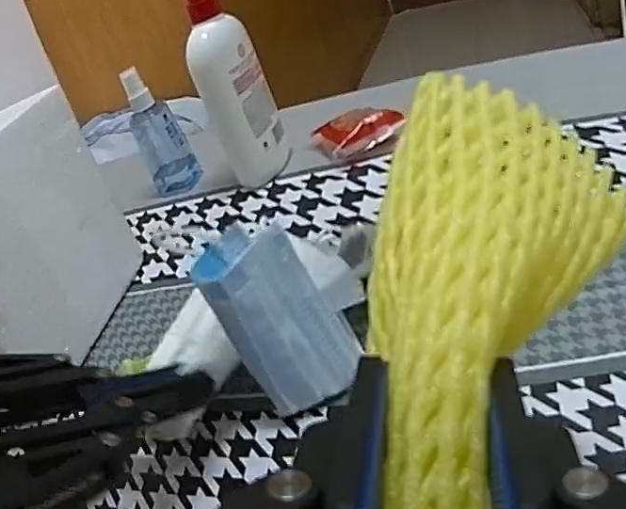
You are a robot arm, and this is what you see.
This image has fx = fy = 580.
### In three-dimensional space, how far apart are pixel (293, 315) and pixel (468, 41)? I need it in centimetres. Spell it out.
two hundred ninety-four centimetres

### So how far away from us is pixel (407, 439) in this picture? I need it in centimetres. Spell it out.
eleven centimetres

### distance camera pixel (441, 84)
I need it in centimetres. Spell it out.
fourteen centimetres

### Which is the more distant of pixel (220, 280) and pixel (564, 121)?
pixel (564, 121)

